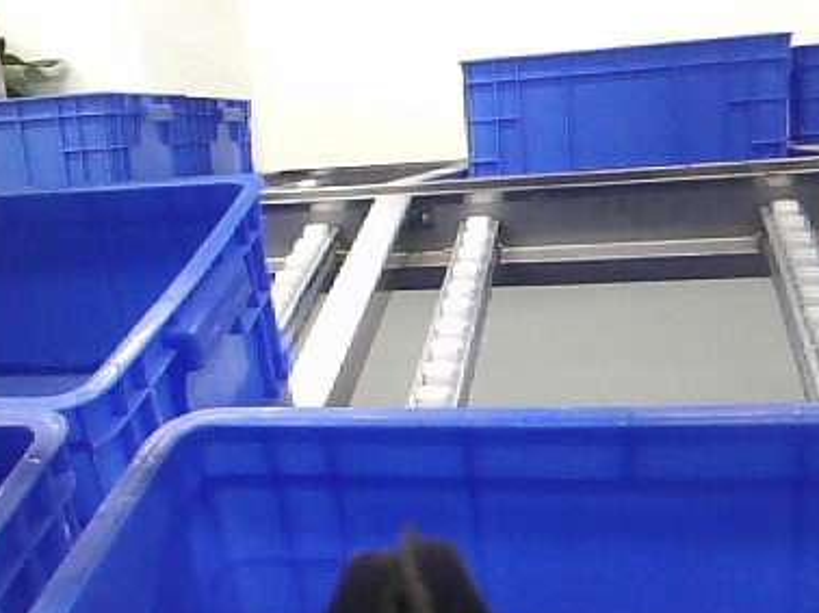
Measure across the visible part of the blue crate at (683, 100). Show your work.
Physical size: about 39.5 cm
Opposite edges: (469, 119), (786, 94)
Size in the image = sqrt((786 - 469)^2 + (119 - 94)^2) = 318 px
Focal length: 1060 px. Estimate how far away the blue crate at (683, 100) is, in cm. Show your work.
Distance = focal length * physical size / size in the image = 1060 * 39.5 / 318 = 131.7 cm
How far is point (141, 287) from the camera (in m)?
0.84
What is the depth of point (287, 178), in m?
1.33
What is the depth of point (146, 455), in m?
0.47
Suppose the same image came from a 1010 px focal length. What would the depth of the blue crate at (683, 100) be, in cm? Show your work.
Distance = focal length * physical size / size in the image = 1010 * 39.5 / 318 = 125.5 cm
